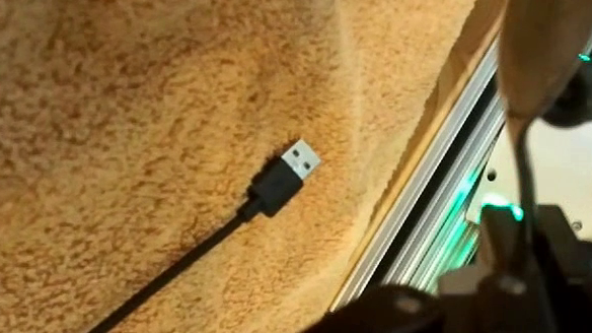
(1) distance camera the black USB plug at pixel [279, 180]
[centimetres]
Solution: The depth of the black USB plug at pixel [279, 180] is 26.6 centimetres.
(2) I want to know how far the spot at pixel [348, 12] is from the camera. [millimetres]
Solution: From the lens, the spot at pixel [348, 12] is about 258 millimetres away.
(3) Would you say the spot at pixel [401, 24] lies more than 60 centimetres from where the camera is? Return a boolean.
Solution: False
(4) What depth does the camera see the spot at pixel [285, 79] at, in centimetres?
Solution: In this image, the depth of the spot at pixel [285, 79] is roughly 24.2 centimetres.
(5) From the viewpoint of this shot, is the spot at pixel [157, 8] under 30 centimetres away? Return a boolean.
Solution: True
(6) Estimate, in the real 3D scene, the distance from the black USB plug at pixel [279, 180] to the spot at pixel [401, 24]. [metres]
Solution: A straight line from the black USB plug at pixel [279, 180] to the spot at pixel [401, 24] would be 0.090 metres long.
